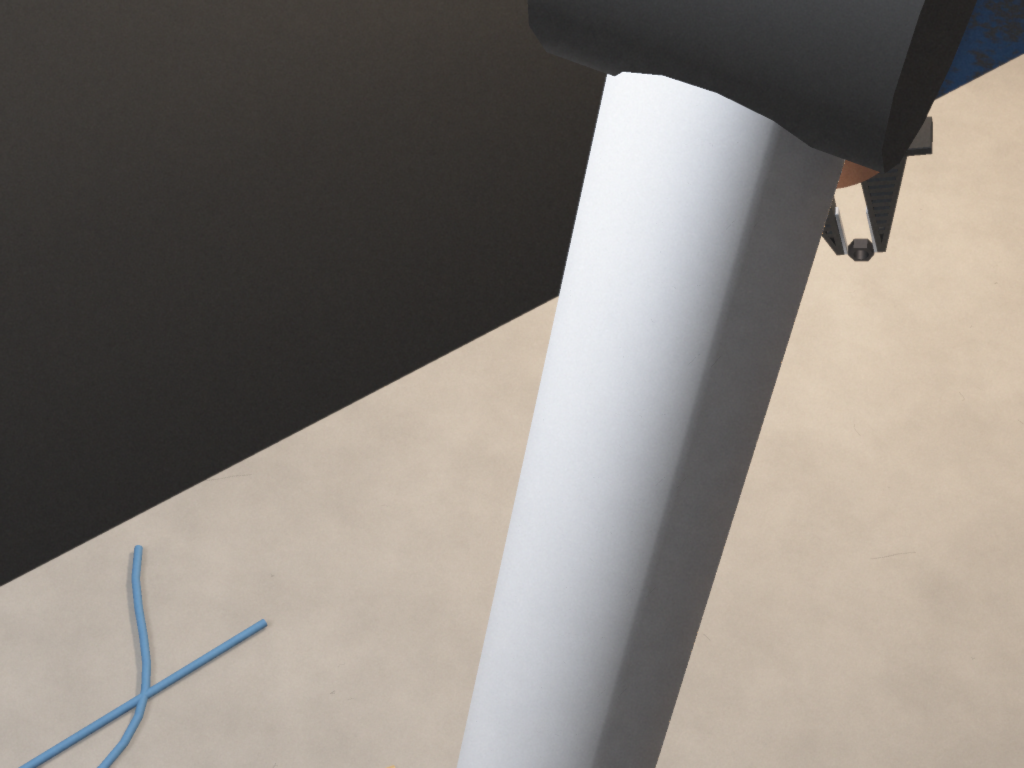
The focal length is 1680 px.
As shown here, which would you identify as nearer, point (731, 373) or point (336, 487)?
point (731, 373)

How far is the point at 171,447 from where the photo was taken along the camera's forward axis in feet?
4.927

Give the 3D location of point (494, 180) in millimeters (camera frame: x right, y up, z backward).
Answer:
(-16, 191, -1577)

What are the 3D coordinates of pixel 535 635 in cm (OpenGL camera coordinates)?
(0.9, -9.4, -62.9)

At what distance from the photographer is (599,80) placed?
62.63 inches

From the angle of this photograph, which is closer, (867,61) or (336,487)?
(867,61)

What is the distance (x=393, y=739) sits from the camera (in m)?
0.997

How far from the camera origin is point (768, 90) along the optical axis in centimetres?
48.5

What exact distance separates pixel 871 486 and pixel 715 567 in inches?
22.38

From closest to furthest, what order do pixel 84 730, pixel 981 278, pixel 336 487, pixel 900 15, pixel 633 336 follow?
1. pixel 900 15
2. pixel 633 336
3. pixel 84 730
4. pixel 336 487
5. pixel 981 278

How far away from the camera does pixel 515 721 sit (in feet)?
2.146

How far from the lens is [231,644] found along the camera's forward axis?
3.384ft

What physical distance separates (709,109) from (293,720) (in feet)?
1.986

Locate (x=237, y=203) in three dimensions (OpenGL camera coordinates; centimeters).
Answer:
(-22.3, 14.7, -137.0)

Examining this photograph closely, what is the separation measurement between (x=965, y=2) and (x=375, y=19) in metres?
0.881

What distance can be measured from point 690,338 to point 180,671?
22.37 inches

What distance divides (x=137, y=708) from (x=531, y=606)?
44.8cm

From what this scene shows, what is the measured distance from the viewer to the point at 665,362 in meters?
0.550

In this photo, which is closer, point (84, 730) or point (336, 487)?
point (84, 730)

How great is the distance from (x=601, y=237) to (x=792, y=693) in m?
0.566

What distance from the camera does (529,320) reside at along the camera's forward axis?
4.124 feet

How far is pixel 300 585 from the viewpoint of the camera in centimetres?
107.2

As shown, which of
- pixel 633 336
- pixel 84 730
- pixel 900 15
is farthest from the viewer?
pixel 84 730
